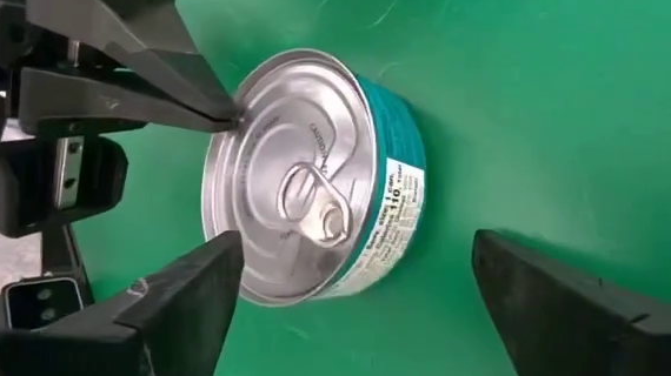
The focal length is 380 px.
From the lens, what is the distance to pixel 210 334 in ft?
0.27

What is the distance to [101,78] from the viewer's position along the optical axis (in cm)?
15.1

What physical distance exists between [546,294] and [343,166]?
62 mm

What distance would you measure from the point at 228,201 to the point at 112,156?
0.10 m

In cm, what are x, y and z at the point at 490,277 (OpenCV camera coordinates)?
(4.0, 2.3, 9.9)

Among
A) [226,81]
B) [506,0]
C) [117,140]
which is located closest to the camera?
[506,0]

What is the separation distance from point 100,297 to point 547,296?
30.4 centimetres

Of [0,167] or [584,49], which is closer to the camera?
[584,49]

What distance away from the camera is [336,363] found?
0.474 ft

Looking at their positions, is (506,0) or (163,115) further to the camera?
(163,115)

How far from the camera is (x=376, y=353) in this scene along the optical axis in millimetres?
135

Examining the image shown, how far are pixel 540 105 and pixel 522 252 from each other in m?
0.05

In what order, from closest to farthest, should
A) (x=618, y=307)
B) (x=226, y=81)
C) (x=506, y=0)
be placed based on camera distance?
1. (x=618, y=307)
2. (x=506, y=0)
3. (x=226, y=81)

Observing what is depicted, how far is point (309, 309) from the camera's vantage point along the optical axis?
0.512ft

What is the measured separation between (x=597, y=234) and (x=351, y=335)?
3.40 inches

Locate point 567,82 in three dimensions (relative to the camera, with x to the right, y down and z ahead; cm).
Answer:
(6.5, -2.9, 10.7)

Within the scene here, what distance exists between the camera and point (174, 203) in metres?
0.23

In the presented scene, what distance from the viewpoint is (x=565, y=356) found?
2.91 inches

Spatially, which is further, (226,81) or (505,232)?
(226,81)

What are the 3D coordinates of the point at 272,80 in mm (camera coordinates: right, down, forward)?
(-23, -39, 139)

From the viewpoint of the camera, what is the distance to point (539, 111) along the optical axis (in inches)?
4.36

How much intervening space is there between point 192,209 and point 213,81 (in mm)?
92

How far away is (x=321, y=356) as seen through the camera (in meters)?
0.15
